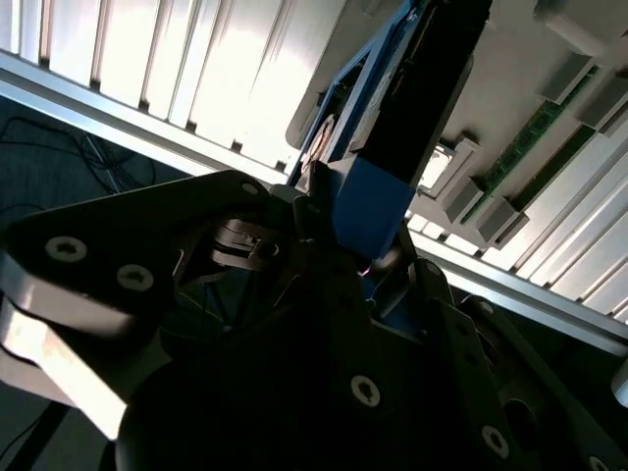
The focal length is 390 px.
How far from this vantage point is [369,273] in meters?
0.133

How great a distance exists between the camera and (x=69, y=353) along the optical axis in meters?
0.064

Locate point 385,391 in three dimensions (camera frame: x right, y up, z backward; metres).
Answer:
(0.012, -0.027, -0.066)

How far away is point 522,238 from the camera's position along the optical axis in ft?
1.148

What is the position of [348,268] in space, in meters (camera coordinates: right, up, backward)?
(0.009, -0.008, -0.094)

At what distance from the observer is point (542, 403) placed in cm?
9.3

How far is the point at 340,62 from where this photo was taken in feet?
0.920

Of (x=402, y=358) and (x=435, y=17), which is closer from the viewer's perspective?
(x=402, y=358)

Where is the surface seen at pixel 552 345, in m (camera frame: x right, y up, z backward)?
(0.920, -0.430, -1.469)

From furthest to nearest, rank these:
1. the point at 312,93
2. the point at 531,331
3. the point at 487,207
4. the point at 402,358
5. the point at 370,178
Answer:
the point at 531,331 → the point at 487,207 → the point at 312,93 → the point at 370,178 → the point at 402,358

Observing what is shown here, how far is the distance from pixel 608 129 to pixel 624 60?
4.7 cm

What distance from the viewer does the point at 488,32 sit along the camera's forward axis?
0.262 metres

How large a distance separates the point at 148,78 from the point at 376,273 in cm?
26.0

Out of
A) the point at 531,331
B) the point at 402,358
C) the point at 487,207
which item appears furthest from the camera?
the point at 531,331

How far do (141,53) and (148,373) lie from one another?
0.959 ft

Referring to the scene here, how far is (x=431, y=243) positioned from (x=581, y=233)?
132 mm

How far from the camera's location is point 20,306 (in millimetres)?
65

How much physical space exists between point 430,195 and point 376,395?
0.273 meters

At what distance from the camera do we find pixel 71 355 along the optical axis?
64 millimetres

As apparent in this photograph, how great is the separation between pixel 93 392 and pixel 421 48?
0.420 feet

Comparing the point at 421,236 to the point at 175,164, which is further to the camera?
the point at 421,236

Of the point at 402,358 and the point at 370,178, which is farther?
the point at 370,178

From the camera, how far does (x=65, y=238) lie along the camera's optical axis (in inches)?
2.77
